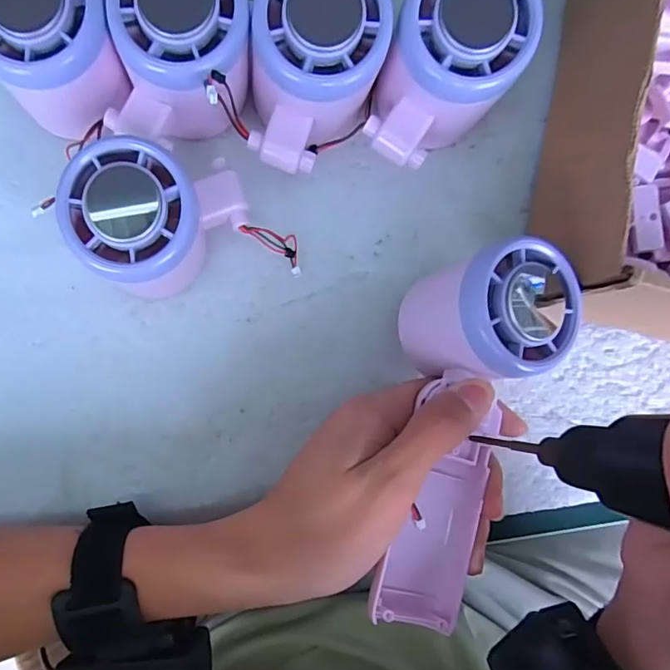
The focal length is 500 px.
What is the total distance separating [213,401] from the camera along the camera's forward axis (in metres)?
0.25

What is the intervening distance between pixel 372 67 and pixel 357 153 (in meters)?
0.05

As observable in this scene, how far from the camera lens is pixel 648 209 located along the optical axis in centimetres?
26.6

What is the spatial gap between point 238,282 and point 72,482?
13.3 centimetres

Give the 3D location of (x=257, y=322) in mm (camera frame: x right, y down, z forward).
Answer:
(-41, -5, 256)

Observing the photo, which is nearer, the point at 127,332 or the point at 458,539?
the point at 458,539

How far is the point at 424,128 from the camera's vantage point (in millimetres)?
245

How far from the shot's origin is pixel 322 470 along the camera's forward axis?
195 mm

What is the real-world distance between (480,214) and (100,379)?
0.21 m

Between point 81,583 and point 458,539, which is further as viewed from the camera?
point 458,539

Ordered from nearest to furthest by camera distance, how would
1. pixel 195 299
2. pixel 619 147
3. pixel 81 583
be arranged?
pixel 81 583 → pixel 619 147 → pixel 195 299

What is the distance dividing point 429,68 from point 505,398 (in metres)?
0.15

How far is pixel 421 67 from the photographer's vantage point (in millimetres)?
232

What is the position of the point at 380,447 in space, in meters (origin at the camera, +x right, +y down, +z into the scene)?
(0.017, 0.046, 0.198)

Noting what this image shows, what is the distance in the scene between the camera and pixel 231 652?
1.144 ft

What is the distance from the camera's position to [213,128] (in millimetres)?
256

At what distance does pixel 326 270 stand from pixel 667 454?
0.17 metres

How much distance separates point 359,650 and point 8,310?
32.6cm

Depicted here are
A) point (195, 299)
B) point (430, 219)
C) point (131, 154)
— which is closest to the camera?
point (131, 154)

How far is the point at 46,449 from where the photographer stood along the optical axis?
23.3cm

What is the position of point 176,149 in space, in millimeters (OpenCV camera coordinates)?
(-79, -88, 254)

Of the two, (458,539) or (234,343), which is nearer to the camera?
(458,539)

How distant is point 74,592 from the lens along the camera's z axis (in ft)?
0.58
